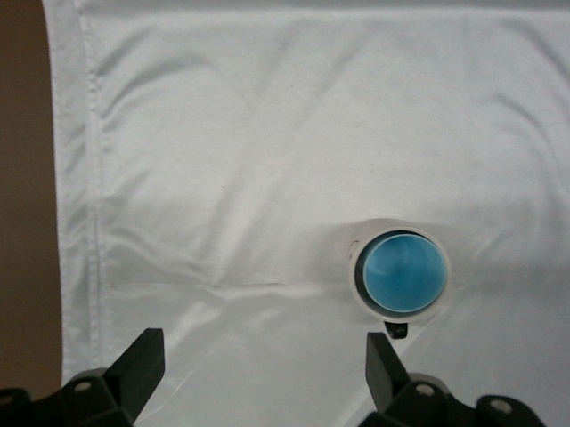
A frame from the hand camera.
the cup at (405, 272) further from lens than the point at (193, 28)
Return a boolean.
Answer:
false
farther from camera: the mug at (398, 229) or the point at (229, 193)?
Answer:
That would be the point at (229, 193).
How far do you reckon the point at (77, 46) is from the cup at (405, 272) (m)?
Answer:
About 0.447 m.
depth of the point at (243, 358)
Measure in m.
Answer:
It's 0.436 m away.
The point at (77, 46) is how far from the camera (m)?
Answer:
Looks like 0.405 m.
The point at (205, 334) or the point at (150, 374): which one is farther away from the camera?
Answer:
It would be the point at (205, 334).
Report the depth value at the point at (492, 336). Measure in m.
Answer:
Estimated at 0.407 m.
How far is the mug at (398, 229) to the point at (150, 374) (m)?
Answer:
Roughly 0.248 m in a straight line.
